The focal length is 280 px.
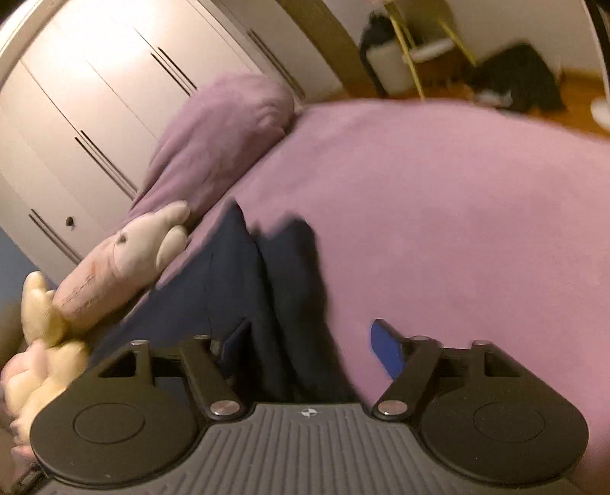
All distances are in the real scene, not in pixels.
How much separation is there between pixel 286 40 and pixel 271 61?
14.25 inches

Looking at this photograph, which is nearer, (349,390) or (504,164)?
(349,390)

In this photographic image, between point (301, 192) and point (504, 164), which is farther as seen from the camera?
point (301, 192)

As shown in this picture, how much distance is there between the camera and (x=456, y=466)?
0.036m

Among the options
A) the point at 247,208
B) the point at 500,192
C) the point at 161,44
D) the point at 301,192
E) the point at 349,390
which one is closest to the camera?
the point at 349,390

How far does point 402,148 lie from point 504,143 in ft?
0.348

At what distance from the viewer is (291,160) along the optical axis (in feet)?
1.453

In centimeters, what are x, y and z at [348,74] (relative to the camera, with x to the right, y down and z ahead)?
(45.5, -216.8, 282.5)

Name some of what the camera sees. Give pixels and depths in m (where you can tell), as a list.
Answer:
- white wardrobe [95,95]: 1.308 m
- dark bag [522,76]
- purple pillow [225,130]: 0.553 m

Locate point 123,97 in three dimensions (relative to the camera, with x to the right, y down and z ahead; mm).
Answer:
(-1271, -1097, 1403)

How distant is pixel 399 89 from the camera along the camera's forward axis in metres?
1.740

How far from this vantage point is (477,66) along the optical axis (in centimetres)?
107.1

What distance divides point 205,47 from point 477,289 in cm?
207.7

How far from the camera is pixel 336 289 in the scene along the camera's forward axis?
195 mm

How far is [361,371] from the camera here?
0.136m

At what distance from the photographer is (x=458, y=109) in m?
0.256

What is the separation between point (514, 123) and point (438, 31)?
1.818m

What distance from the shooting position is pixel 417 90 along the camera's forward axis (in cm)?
164.3
